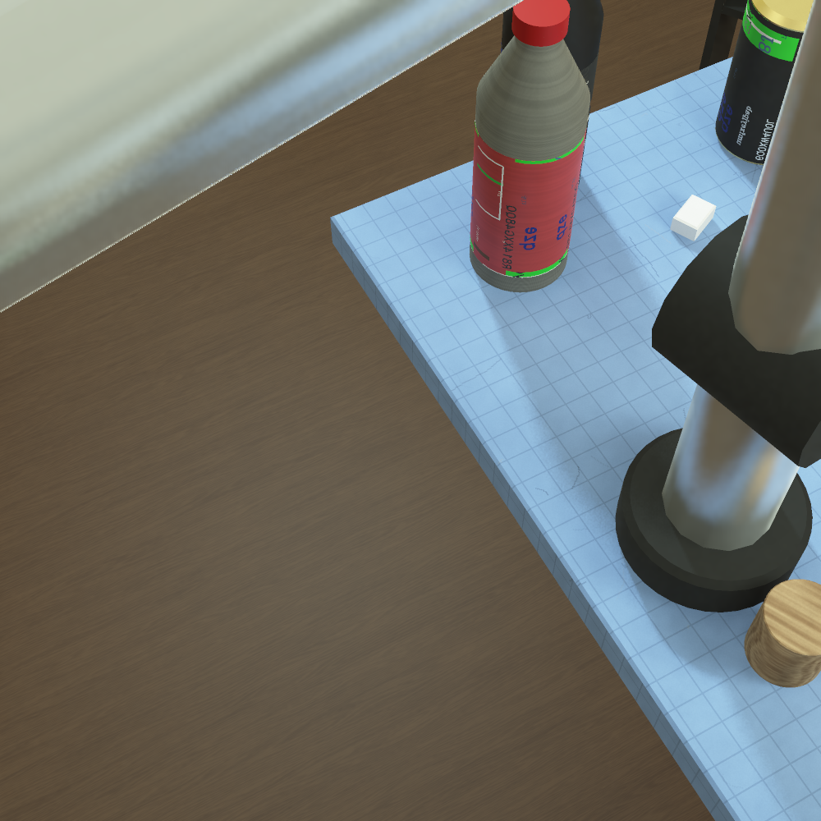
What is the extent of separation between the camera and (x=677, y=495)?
2.089ft

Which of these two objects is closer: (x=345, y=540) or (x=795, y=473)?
(x=795, y=473)

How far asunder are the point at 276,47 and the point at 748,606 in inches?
20.08

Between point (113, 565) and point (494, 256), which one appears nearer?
point (494, 256)

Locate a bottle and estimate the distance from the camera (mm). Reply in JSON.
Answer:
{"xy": [528, 153], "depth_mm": 688}

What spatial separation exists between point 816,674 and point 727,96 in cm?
40.2

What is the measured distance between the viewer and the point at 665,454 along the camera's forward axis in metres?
0.68

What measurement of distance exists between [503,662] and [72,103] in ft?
4.79

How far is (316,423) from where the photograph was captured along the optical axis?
1827mm

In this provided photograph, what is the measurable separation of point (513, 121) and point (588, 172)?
0.612 ft

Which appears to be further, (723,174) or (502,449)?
(723,174)

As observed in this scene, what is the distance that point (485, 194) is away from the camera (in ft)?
2.40

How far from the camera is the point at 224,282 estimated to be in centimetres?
198.0

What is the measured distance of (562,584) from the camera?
70.1 centimetres

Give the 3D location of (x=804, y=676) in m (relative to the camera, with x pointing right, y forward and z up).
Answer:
(0.203, 0.629, -0.137)

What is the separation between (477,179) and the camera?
0.73 meters

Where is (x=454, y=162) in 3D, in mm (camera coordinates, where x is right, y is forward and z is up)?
(76, 2122, 430)

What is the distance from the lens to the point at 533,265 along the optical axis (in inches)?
30.30
